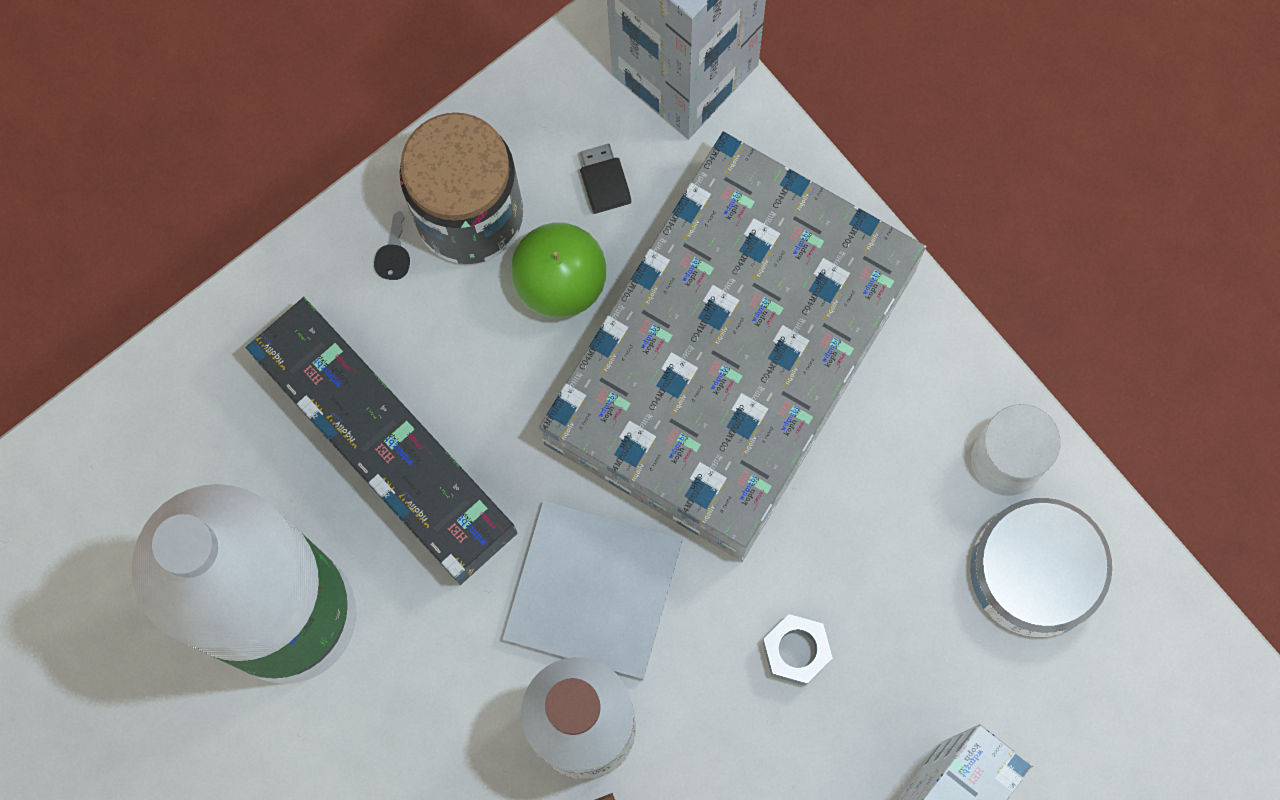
- So is the jar near (461, 188) further from the camera than 2 m, would you say?
= no
- Is the gap between the camera and point (39, 258) smaller than 1 m?
= no
- Is the separation between the box near (382, 440) and the camera under 2 m?
= yes
- whether point (1059, 393) is farther from the viewer than point (754, 468)
= yes
- Is distance camera to the cylinder near (1015, 449) smaller than 3 m?
= yes
- Of the can near (1041, 567) and point (29, 296), which is a longer way from the camera?
= point (29, 296)
- So how far away from us is point (383, 106) in this picture (metres)? Leave out the unit.
= 2.35
- Based on this photo, what's the distance between point (1059, 393) and the jar near (461, 188) (metres)? Leave out the unit.
= 1.09
